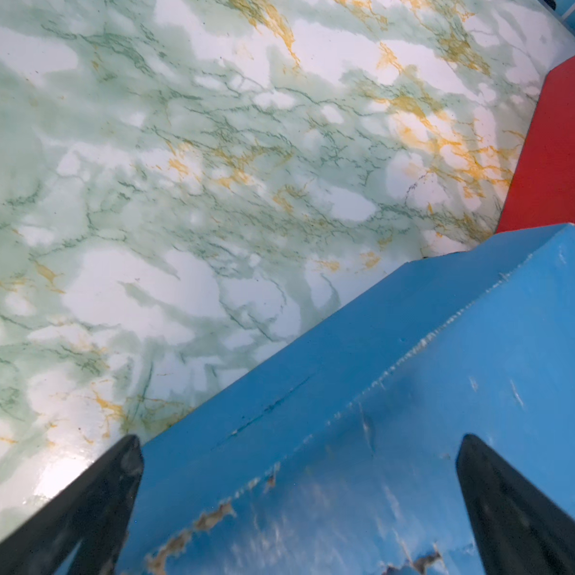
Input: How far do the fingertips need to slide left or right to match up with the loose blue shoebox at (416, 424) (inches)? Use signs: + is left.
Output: -1.8
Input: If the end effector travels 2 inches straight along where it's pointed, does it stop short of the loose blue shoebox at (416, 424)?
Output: No.
